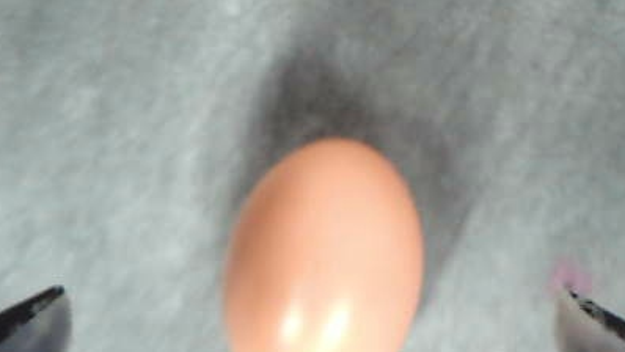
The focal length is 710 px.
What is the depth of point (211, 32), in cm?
18.0
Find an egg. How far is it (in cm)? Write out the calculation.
Location: (325, 274)
Opposite edges: (225, 277), (423, 277)
Size in the image = 423 − 225 = 198 px
Actual size ≈ 4.3 cm
Distance from the camera = focal length × actual size ÷ size in the image = 710 × 4.3 ÷ 198 = 15.4 cm
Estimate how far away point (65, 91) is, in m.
0.184
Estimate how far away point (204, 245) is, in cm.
18.3
